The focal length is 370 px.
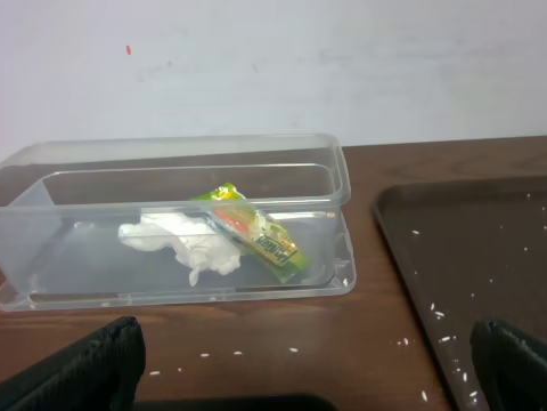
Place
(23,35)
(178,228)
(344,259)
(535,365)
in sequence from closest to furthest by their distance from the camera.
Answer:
(535,365) → (178,228) → (344,259) → (23,35)

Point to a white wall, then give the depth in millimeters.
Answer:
(305, 57), 546 millimeters

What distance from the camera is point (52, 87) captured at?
1.864 feet

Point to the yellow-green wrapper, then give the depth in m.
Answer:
(258, 232), 0.299 m

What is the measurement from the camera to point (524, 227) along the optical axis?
0.382m

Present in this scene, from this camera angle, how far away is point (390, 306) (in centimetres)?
31.3

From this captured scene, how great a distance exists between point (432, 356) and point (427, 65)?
1.482 ft

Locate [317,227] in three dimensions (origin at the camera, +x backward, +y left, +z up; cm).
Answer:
(-29.5, -3.6, -1.8)

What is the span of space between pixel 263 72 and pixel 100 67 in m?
0.233

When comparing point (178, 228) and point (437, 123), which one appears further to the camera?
point (437, 123)

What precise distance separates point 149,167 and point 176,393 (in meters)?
0.232

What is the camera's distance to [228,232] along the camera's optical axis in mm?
300

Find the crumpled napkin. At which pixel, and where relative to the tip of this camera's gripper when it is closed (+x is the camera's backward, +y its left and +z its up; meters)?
(186, 242), offset (-0.213, 0.078, 0.004)

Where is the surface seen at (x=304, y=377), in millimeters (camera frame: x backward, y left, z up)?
(-265, -23, -124)

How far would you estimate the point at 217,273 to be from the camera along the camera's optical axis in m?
0.331

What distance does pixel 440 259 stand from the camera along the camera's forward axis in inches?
13.88

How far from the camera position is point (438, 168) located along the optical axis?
0.527 meters

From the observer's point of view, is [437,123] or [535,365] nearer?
[535,365]

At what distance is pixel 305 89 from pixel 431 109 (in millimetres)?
210

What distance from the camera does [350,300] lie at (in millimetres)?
324
